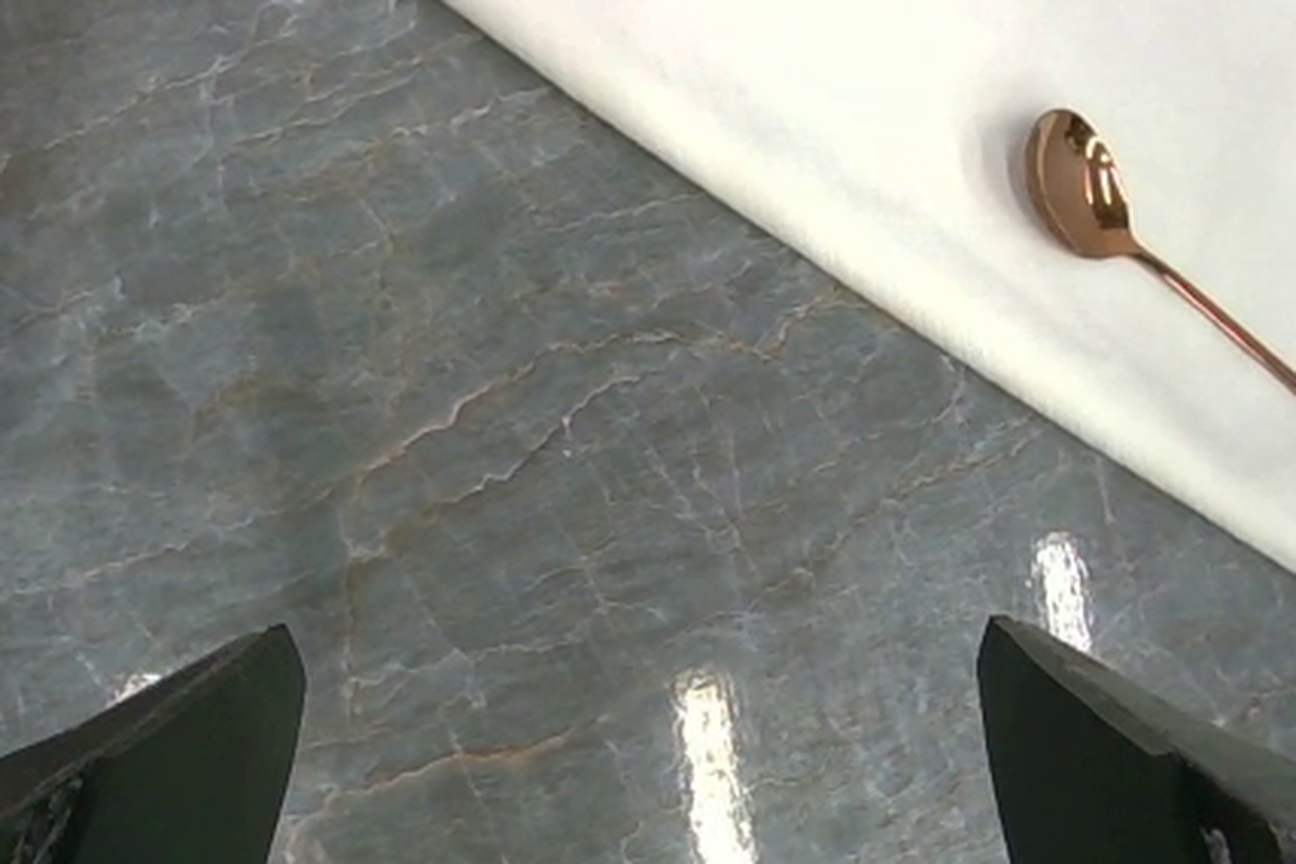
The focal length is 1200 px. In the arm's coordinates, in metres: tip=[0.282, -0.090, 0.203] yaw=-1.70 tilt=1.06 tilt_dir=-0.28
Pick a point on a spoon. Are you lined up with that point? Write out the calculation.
Spoon: pixel (1075, 190)
Where the gripper would land if lowered vertically: (478, 681)
Error right in the picture ≈ 0.185 m
Error up in the picture ≈ 0.153 m
Picture right, in the arm's axes = (cos(yaw), sin(yaw)) = (cos(-1.70), sin(-1.70)) = (-0.129, -0.992)
Picture up, in the arm's axes = (-sin(yaw), cos(yaw)) = (0.992, -0.129)
Move = error right × picture right + error up × picture up = 0.185 × (-0.129, -0.992) + 0.153 × (0.992, -0.129) = (0.128, -0.203) m
Target = tip + move = (0.282, -0.090) + (0.128, -0.203) = (0.410, -0.293) m
Length of the move = √(0.128² + (-0.203)²) = 0.240 m
Lined up (within 0.02 m)? 0.240 ≥ 0.02, so no
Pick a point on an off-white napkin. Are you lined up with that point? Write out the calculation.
Off-white napkin: pixel (832, 1)
Where the gripper would land if lowered vertically: (478, 681)
Error right in the picture ≈ 0.110 m
Error up in the picture ≈ 0.217 m
Picture right, in the arm's axes = (cos(yaw), sin(yaw)) = (cos(-1.70), sin(-1.70)) = (-0.129, -0.992)
Picture up, in the arm's axes = (-sin(yaw), cos(yaw)) = (0.992, -0.129)
Move = error right × picture right + error up × picture up = 0.110 × (-0.129, -0.992) + 0.217 × (0.992, -0.129) = (0.201, -0.137) m
Target = tip + move = (0.282, -0.090) + (0.201, -0.137) = (0.483, -0.227) m
Length of the move = √(0.201² + (-0.137)²) = 0.243 m
Lined up (within 0.02 m)? 0.243 ≥ 0.02, so no
